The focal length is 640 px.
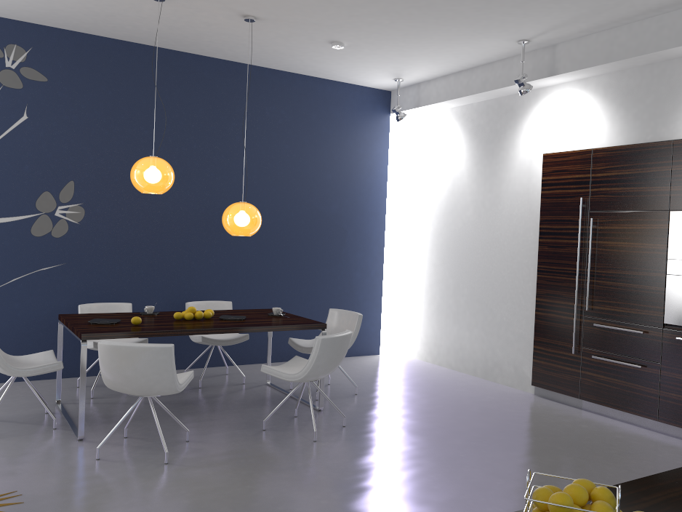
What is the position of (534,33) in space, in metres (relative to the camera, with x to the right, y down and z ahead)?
(1.77, -2.04, 5.88)

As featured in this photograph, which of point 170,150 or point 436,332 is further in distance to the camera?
point 436,332

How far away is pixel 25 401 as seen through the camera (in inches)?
224

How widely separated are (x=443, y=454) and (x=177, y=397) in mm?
2615

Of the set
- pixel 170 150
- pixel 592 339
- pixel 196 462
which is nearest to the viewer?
pixel 196 462

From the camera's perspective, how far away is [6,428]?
4.94 meters

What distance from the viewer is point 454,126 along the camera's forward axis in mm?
7880

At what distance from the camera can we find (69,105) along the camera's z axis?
21.2ft

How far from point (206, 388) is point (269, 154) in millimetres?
2828

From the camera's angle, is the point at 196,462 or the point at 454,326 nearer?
the point at 196,462

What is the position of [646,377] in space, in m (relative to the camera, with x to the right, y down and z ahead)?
(2.66, 1.06, 5.59)

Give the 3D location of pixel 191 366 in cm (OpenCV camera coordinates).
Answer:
(-168, 125, 727)

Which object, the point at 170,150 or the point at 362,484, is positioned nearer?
the point at 362,484

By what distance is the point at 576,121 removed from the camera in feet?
20.8

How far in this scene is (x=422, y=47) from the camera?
6489 mm

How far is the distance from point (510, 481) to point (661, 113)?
345cm

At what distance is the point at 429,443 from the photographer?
4.98 metres

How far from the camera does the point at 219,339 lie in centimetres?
647

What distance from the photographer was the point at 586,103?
624cm

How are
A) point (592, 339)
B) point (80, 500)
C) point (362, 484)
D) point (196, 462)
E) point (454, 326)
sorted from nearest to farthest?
point (80, 500) < point (362, 484) < point (196, 462) < point (592, 339) < point (454, 326)

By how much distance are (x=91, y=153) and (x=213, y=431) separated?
3264 mm

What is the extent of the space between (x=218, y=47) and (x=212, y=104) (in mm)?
673

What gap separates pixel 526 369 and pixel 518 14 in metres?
3.57
